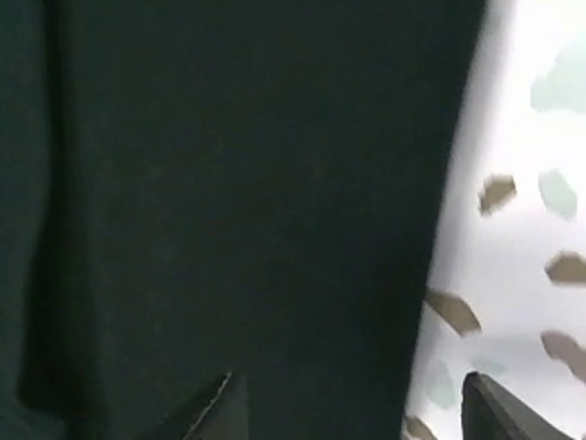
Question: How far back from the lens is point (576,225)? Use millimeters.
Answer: 153mm

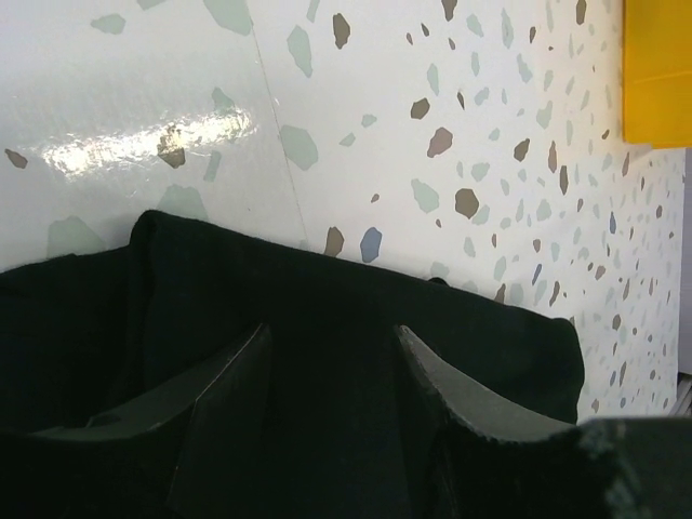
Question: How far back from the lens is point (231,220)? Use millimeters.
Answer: 145mm

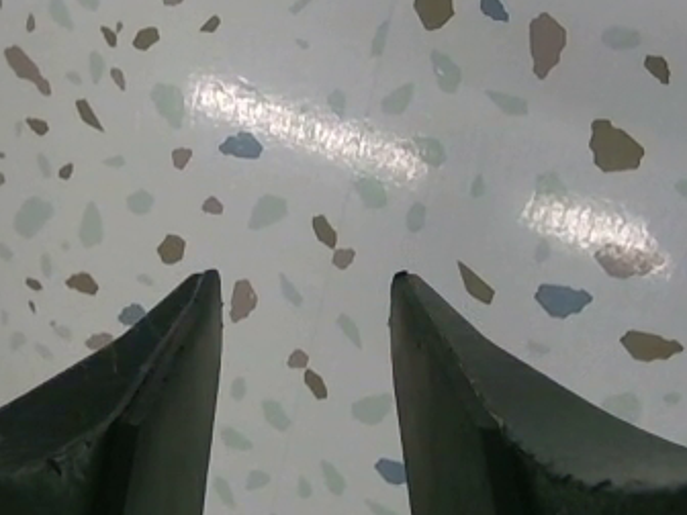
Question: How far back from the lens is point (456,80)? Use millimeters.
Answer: 278mm

